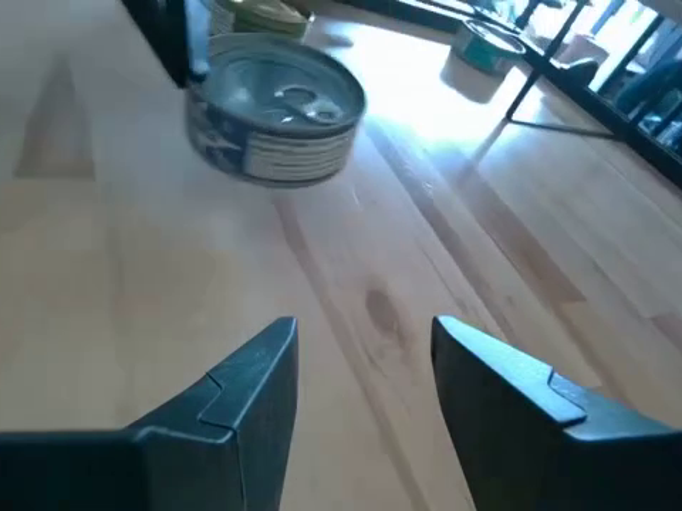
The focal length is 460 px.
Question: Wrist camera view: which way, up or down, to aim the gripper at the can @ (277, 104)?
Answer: up

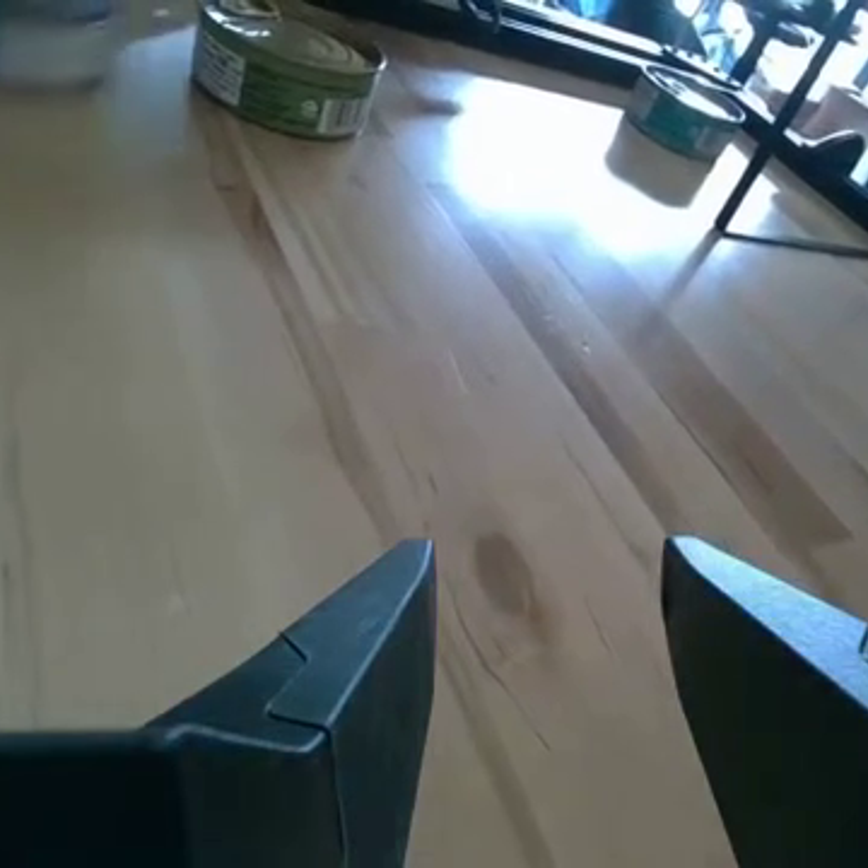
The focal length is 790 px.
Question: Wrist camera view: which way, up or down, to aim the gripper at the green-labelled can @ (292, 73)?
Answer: up

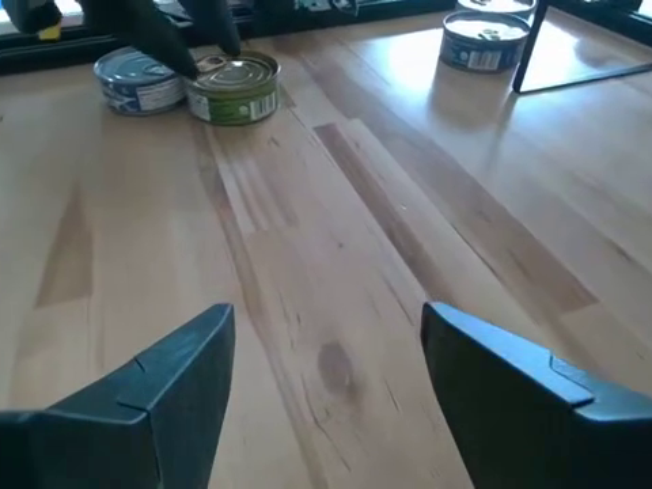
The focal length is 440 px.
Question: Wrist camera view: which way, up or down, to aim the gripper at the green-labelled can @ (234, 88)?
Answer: up

